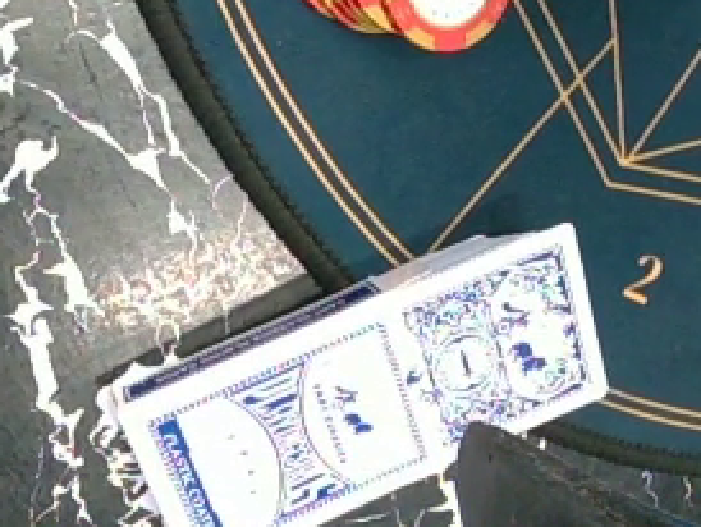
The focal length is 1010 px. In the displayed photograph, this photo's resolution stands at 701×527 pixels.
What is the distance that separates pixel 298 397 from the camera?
30.5 cm

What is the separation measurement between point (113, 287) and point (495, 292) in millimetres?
117

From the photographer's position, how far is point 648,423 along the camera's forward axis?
38.1 centimetres

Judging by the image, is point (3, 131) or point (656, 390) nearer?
point (3, 131)

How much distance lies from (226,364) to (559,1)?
0.503 feet

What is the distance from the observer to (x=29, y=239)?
286mm

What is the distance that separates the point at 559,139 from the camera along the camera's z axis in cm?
34.1

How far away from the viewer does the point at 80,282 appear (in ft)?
0.966

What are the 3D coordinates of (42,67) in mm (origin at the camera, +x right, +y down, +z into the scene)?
(-87, -56, 278)

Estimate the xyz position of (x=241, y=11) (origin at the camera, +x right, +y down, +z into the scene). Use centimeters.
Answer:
(-3.2, -7.2, 29.2)

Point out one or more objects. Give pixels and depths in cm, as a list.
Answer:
- blue-white card box [359, 392]: 31.2 cm

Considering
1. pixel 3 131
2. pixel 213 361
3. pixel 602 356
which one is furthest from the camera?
pixel 602 356

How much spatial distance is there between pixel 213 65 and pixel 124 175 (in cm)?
4.1

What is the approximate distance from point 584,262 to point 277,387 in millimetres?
118

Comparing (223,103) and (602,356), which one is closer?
(223,103)

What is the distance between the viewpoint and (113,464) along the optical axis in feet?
1.019

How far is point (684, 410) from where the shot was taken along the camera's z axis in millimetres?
386

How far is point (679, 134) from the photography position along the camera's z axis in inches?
14.10
